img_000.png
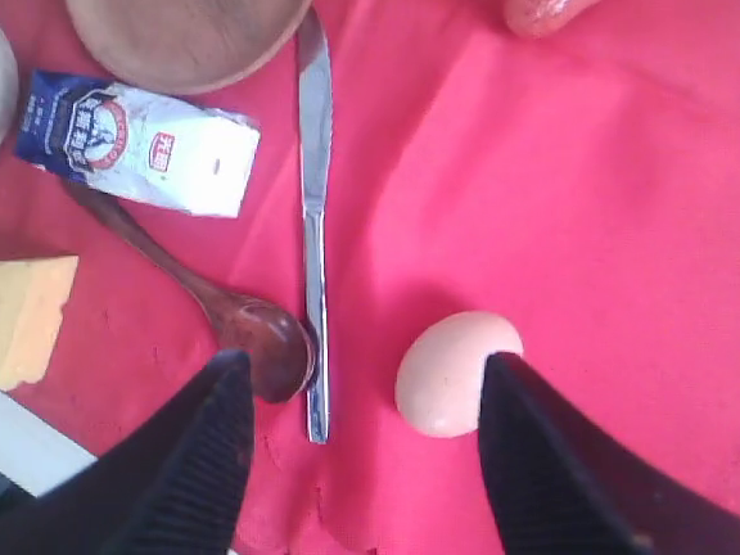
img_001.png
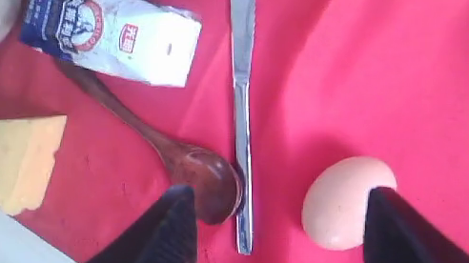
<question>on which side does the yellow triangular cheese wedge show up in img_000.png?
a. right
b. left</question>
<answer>b</answer>
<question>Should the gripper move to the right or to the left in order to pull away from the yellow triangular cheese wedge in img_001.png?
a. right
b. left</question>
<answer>a</answer>
